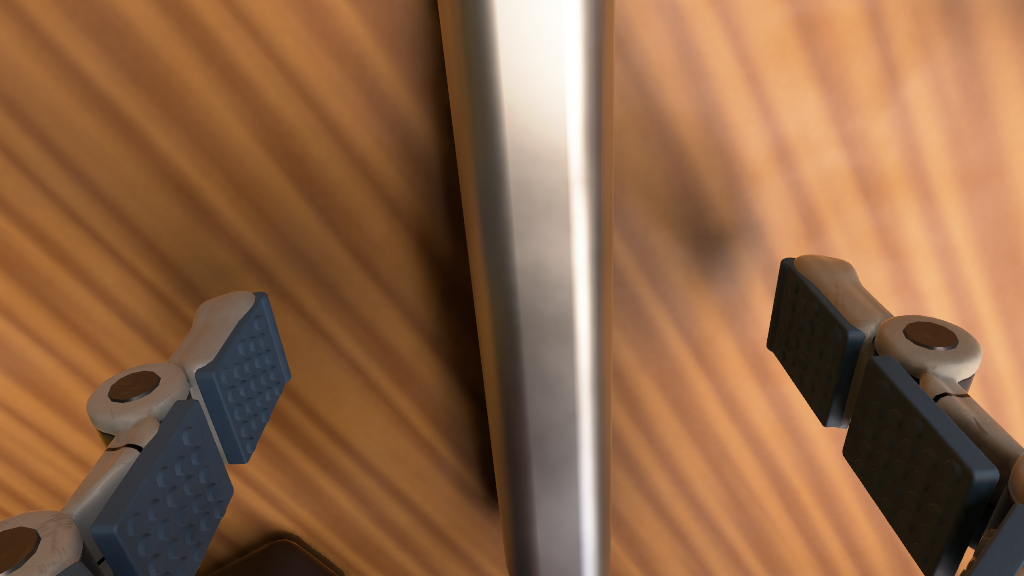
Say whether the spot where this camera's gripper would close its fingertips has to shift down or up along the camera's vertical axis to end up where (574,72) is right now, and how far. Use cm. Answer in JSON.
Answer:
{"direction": "up", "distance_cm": 4.2}

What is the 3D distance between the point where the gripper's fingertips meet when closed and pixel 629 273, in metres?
0.034

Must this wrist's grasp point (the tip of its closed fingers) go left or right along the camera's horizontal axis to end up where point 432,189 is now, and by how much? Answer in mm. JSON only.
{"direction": "left", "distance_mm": 21}

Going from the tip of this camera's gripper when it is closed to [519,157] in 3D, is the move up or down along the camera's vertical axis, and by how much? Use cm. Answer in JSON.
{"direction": "up", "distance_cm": 2.9}

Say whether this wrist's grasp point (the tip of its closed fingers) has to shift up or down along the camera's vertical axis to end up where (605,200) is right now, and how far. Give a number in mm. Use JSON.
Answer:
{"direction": "up", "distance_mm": 23}

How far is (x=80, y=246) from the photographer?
0.152 metres

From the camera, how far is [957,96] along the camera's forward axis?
139mm

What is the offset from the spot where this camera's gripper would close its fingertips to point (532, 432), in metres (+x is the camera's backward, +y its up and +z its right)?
(-0.005, -0.026, 0.002)

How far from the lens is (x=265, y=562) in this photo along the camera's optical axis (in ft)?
0.633

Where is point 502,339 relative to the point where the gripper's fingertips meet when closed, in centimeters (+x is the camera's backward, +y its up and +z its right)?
(0.6, -0.4, -0.5)

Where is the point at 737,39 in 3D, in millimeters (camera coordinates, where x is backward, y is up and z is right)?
(-132, 51, 46)

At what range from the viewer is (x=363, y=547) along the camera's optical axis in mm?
209

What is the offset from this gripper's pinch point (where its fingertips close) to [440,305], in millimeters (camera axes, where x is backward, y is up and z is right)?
(-23, 2, -21)

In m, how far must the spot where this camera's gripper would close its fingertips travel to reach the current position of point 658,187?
0.043

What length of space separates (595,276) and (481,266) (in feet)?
0.074

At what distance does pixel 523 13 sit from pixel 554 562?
13.4 centimetres

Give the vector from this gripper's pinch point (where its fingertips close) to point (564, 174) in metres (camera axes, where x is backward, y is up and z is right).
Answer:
(0.026, 0.026, 0.006)

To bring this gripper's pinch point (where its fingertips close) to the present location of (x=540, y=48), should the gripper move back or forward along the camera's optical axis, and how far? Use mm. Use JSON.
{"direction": "back", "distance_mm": 37}

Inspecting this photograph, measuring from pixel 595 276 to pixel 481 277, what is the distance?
0.074 ft

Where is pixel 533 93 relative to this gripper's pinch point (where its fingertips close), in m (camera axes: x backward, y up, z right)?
(0.033, 0.038, 0.001)
